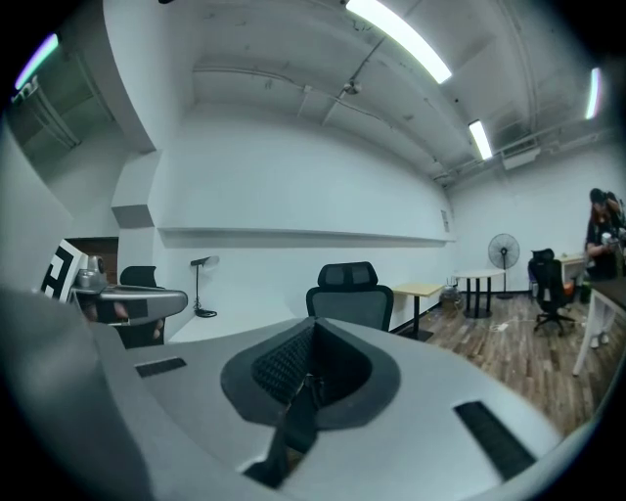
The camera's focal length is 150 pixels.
- Is the spot at pixel <428, 243> or the spot at pixel <407, 220> the nearer one?
- The spot at pixel <407, 220>
- Depth estimate for the spot at pixel <378, 260>, please.
- About 6.1ft
- Not the pixel distance, the real one: how far is the spot at pixel <428, 243> from the spot at pixel <426, 195>?
- About 3.3ft
